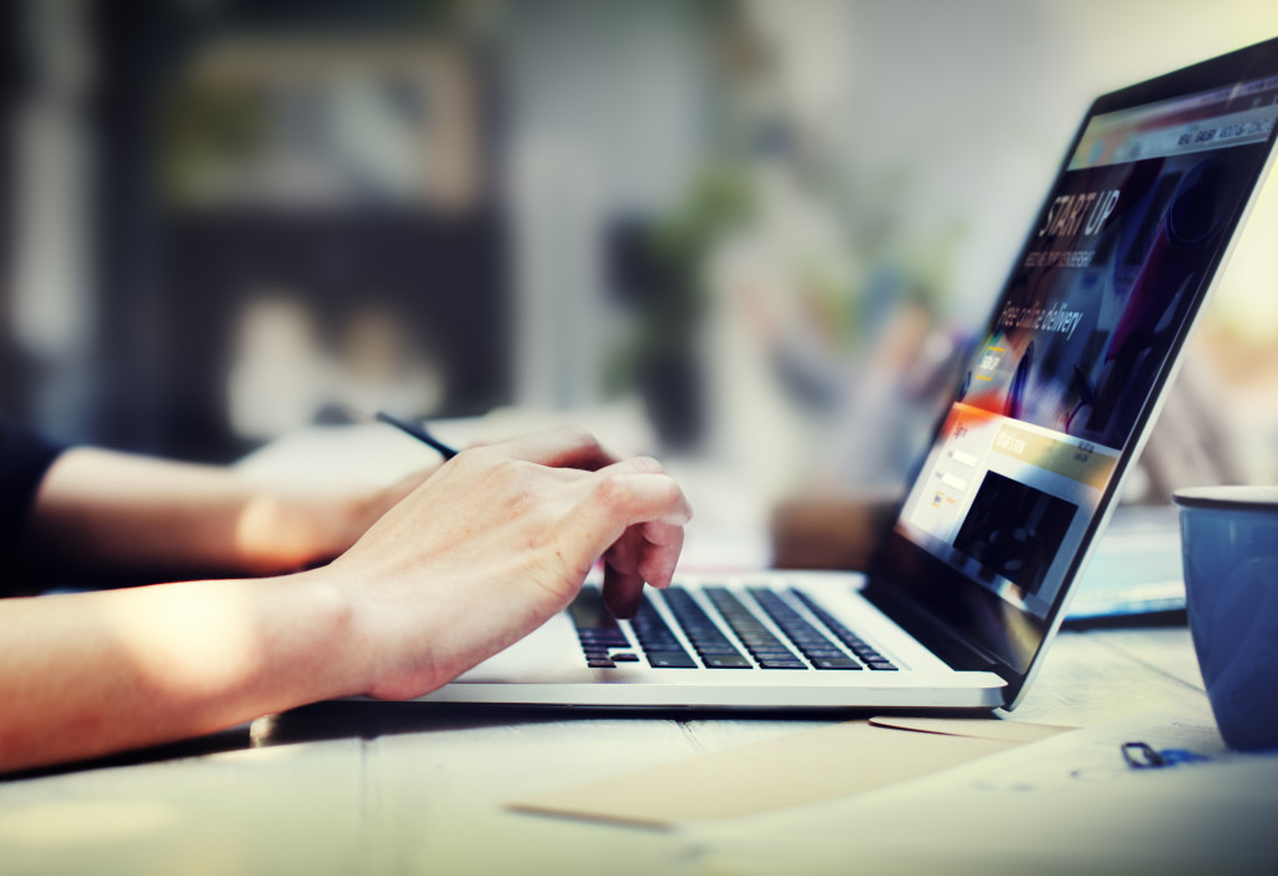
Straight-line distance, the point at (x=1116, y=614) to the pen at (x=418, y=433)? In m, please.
0.300 m
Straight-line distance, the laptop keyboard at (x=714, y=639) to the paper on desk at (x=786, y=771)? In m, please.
0.100 m
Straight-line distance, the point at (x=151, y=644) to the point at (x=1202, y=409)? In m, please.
0.627 m
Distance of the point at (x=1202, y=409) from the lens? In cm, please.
82.5 cm
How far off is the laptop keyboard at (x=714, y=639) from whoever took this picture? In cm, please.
49.8 cm
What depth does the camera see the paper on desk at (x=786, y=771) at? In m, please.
0.402 m
